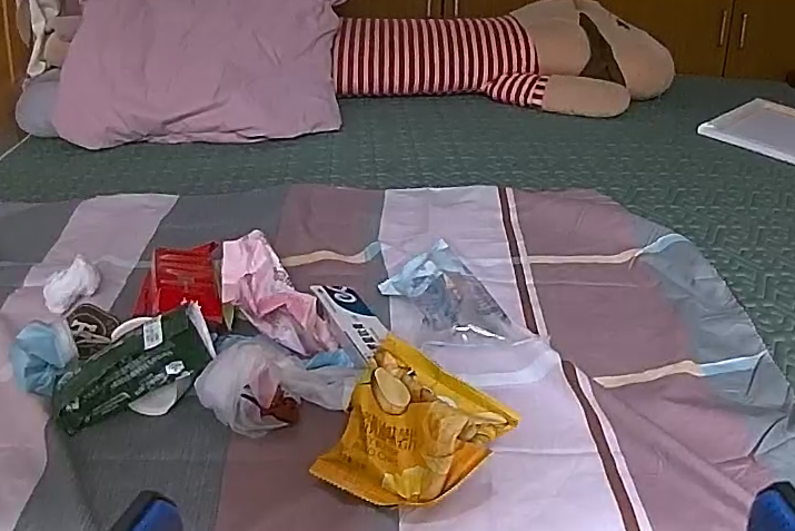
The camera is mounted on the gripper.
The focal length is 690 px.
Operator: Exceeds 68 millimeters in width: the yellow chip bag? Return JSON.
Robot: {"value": true}
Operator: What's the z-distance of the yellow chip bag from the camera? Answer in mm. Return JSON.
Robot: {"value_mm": 434}
